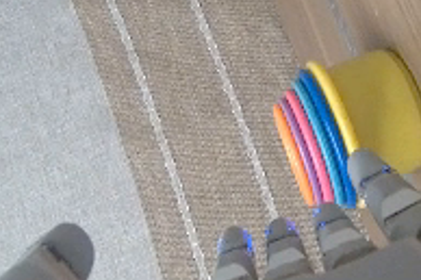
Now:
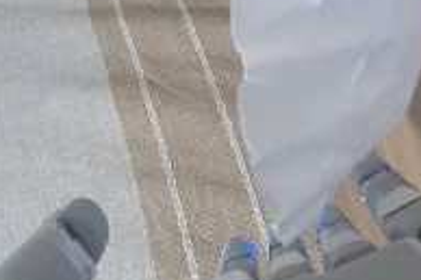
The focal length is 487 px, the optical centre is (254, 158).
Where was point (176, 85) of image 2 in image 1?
out of view
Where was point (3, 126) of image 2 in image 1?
out of view
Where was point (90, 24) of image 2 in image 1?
out of view
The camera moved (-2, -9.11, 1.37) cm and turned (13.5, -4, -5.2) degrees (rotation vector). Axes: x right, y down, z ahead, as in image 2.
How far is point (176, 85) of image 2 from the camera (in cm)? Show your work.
Match in image 1: out of view, so can't triangulate
Estimated depth ≈ 81.2 cm
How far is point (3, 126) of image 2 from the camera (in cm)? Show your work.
Match in image 1: out of view, so can't triangulate
Estimated depth ≈ 83.4 cm
